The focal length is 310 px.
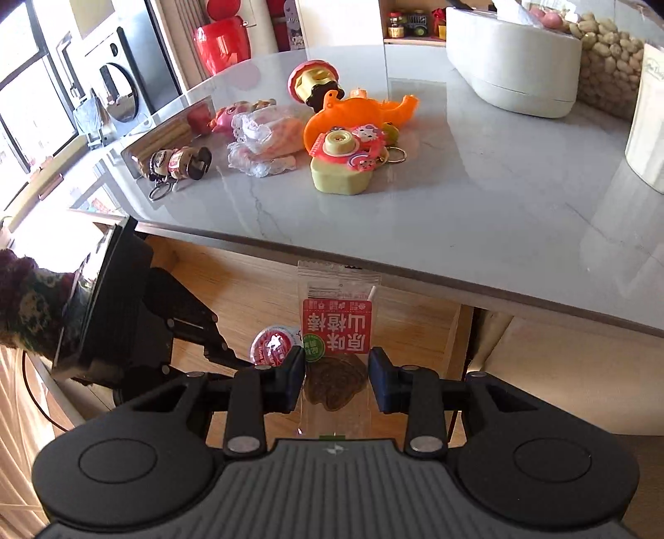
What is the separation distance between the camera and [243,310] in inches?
14.47

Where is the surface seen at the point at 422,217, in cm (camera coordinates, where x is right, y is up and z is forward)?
(5.2, 3.7, 17.6)

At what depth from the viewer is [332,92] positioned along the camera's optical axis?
0.625ft

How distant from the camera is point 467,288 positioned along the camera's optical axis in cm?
14.6

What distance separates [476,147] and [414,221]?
0.110 meters

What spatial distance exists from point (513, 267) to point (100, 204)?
1.336 feet

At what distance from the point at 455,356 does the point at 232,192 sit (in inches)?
8.38

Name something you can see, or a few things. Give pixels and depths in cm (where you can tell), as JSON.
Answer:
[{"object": "counter", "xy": [498, 199], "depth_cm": 17.7}, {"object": "orange toy", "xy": [352, 112], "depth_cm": 19.5}, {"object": "clear snack packet", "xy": [336, 328]}, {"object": "yellow-green block toy", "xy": [340, 174], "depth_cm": 18.1}, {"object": "nut jar", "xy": [610, 62]}, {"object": "white box", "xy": [510, 71], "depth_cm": 21.3}]

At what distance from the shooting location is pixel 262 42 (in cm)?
133.8

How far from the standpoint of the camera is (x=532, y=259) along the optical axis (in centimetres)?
14.6

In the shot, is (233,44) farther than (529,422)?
Yes

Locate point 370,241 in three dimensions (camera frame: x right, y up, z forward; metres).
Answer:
(0.020, 0.021, 0.170)

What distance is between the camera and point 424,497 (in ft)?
0.133

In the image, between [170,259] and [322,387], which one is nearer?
[322,387]

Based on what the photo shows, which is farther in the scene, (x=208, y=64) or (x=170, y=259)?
(x=208, y=64)

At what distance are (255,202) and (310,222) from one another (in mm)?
50

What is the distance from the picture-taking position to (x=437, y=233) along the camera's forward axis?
0.167m

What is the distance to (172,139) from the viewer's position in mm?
273
